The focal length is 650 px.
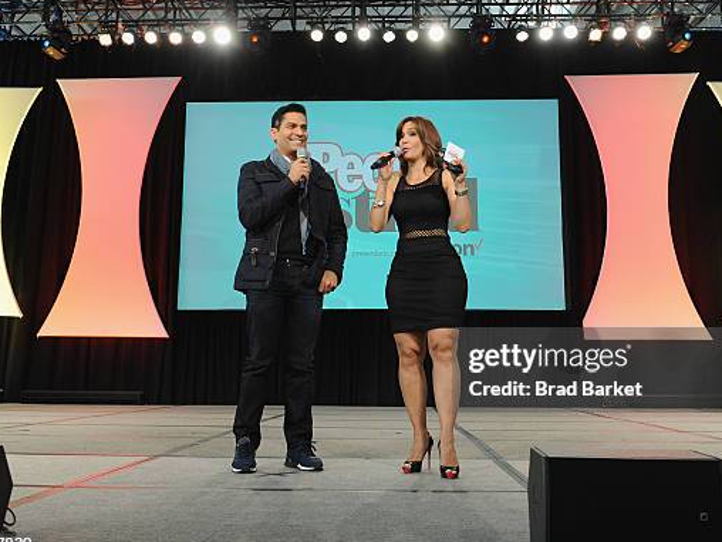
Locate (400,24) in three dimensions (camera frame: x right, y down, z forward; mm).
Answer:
(476, -2986, 7841)

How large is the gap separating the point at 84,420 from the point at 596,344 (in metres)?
4.77

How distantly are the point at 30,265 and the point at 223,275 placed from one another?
229 cm

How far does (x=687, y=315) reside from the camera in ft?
20.7

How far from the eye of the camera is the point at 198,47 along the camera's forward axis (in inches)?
290

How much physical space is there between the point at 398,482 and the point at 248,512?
0.61m

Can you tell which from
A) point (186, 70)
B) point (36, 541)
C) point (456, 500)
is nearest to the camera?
point (36, 541)

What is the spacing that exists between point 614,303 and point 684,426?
218 centimetres

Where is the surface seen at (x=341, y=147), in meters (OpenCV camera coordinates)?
(-0.19, -1.25, 6.52)

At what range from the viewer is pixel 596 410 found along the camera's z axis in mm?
6052

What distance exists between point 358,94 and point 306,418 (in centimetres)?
542

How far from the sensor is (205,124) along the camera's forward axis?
6744 mm

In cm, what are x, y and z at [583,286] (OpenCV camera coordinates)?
(234, 16, 674)

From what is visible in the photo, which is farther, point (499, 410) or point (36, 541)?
point (499, 410)

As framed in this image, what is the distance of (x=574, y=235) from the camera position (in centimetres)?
684

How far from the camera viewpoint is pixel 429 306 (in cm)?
222

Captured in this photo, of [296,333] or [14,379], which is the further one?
[14,379]

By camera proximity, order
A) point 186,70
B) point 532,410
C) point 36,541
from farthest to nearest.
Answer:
1. point 186,70
2. point 532,410
3. point 36,541

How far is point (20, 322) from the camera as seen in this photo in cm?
703

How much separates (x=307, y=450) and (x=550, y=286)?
4.40 meters

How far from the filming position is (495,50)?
23.4 feet

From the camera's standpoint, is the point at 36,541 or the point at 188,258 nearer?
the point at 36,541

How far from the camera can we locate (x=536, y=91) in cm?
708
